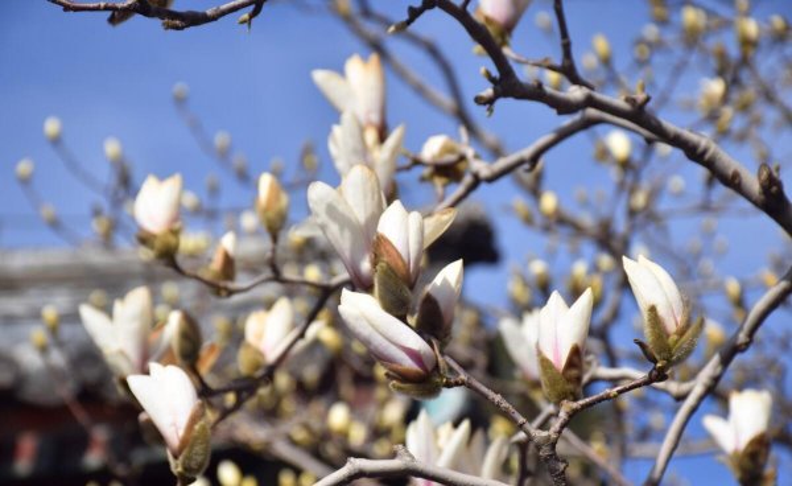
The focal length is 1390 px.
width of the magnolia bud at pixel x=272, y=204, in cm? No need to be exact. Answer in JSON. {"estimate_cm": 2}
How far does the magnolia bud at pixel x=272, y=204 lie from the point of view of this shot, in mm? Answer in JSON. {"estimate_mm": 905}
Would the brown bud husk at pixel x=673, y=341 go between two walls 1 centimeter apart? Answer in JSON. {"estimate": false}
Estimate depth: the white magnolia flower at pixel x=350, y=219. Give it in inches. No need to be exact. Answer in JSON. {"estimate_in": 29}
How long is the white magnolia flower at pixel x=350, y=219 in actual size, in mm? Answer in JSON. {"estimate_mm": 59}
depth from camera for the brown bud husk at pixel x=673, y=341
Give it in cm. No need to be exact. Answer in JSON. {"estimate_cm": 67}
